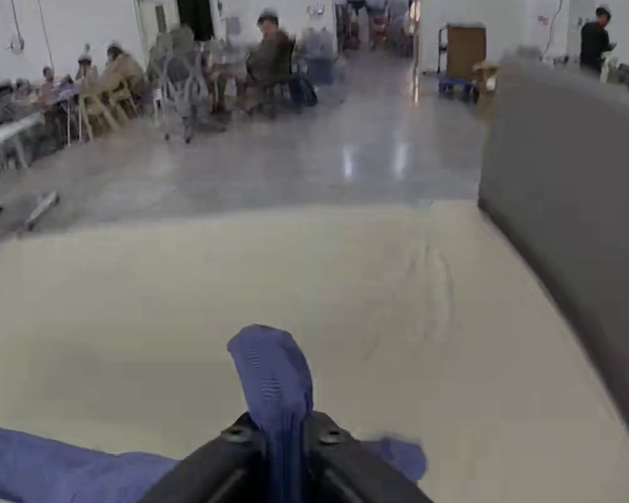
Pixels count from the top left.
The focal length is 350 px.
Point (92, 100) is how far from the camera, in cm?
368.7 centimeters.

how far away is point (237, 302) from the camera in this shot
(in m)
0.780 meters.

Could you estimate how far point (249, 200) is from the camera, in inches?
88.9 inches.

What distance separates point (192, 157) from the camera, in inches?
118.0 inches.

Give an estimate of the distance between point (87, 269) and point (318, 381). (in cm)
75.4 centimeters.

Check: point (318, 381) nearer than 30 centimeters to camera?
No.

